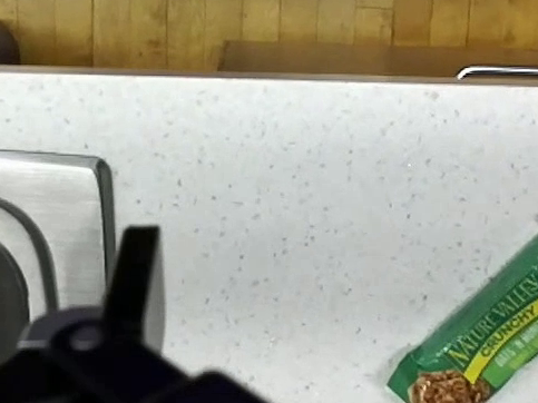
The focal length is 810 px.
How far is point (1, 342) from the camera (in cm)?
58.2
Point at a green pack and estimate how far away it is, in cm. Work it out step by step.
Pixel: (515, 316)
Opposite edges: (471, 298), (532, 358)
Size in pixels = sqrt((532 - 471)^2 + (358 - 298)^2) = 86 px
True size: about 4.3 cm
Depth = focal length * true size / size in pixels = 810 * 4.3 / 86 = 40.5 cm
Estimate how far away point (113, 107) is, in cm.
42.2
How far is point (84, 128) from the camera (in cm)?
42.5
